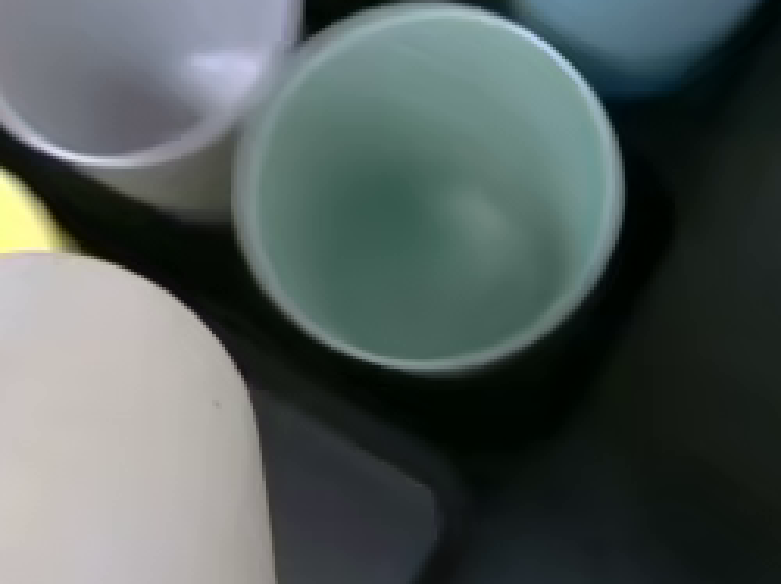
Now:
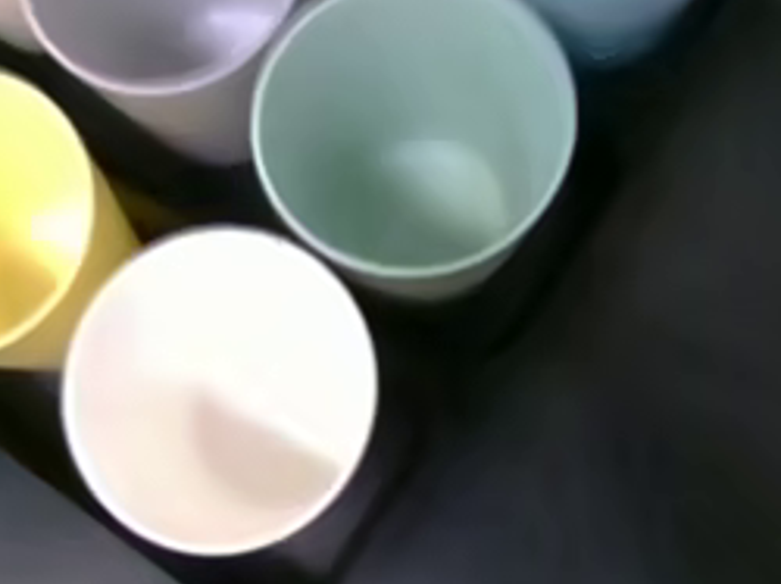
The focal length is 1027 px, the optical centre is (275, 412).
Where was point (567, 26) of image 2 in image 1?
[600, 58]
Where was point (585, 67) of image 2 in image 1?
[623, 101]
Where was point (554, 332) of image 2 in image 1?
[598, 399]
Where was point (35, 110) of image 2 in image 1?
out of view
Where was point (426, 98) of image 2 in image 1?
[441, 148]
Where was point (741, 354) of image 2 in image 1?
out of view
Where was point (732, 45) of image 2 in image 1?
out of view
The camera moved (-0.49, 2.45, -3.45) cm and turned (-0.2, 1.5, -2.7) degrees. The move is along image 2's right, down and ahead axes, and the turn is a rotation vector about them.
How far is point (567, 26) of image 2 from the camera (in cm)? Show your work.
Match in image 1: (600, 58)
Lens distortion: small
Without the rotation = (600, 58) rotated by (0.2, -1.5, 2.7) degrees = (587, 72)
Shift in y = 72 - 26 = 46 px
Pixels from centre = 72 - 412 = -340 px
Depth = (focal length × move down - pixels from centre × move ahead) / shift = (1027 × 2.45 - (-340) × (-3.45)) / 46 = (2516.15 - 1173) / 46 = 1343.15 / 46 = 29.2 cm
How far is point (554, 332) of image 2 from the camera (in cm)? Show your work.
Match in image 1: (598, 399)
Lens distortion: small
Without the rotation = (598, 399) rotated by (0.2, -1.5, 2.7) degrees = (569, 410)
Shift in y = 410 - 332 = 78 px
Pixels from centre = 410 - 412 = -2 px
Depth = (focal length × move down - pixels from centre × move ahead) / shift = (1027 × 2.45 - (-2) × (-3.45)) / 78 = (2516.15 - 6.9) / 78 = 2509.25 / 78 = 32.2 cm
